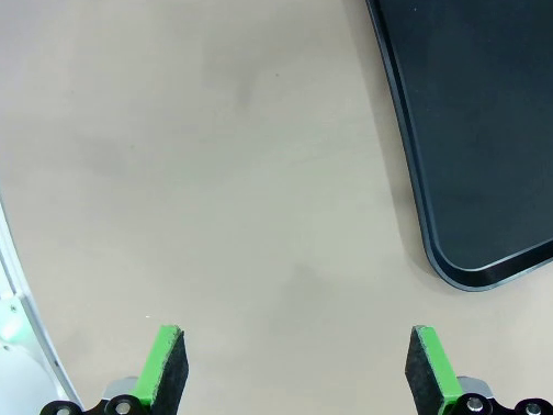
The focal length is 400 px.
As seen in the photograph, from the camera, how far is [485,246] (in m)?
0.301

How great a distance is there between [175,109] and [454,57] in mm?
218

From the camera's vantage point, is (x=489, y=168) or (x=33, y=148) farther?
(x=489, y=168)

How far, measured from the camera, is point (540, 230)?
30.5 centimetres

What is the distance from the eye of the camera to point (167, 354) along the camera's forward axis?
111 mm

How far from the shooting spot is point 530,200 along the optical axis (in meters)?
0.300

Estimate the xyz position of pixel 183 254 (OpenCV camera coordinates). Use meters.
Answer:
(-0.069, 0.034, 0.286)

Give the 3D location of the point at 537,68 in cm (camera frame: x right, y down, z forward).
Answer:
(22.9, -12.7, 28.4)

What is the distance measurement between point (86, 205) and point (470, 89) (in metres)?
0.312

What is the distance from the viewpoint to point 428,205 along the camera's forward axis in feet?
0.953

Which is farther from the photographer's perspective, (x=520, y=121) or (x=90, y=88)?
(x=520, y=121)

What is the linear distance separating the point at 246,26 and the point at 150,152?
0.113 meters

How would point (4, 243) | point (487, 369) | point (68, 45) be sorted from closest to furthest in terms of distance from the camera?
point (68, 45) → point (487, 369) → point (4, 243)

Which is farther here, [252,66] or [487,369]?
[487,369]

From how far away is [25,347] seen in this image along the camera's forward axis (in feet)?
1.340

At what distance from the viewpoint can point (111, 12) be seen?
256 millimetres

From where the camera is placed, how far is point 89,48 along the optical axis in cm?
25.9

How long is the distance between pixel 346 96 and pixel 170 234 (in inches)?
6.42

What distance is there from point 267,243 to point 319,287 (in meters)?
0.054

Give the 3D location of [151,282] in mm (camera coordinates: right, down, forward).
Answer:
(-95, 56, 287)

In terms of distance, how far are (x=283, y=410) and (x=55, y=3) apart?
386 mm

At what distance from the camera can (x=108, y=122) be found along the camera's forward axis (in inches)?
10.56

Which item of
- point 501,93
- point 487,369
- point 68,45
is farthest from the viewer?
point 487,369
